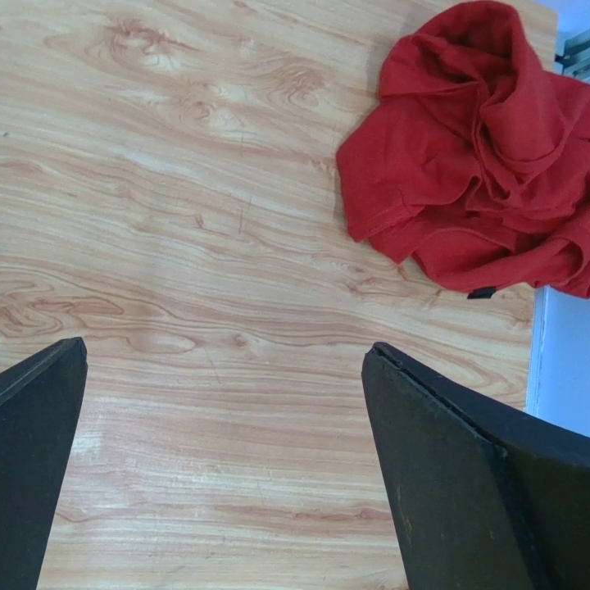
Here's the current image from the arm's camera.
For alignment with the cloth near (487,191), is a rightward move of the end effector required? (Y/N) Y
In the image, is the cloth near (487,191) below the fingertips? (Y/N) N
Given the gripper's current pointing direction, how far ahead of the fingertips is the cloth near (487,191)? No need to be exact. 20 centimetres
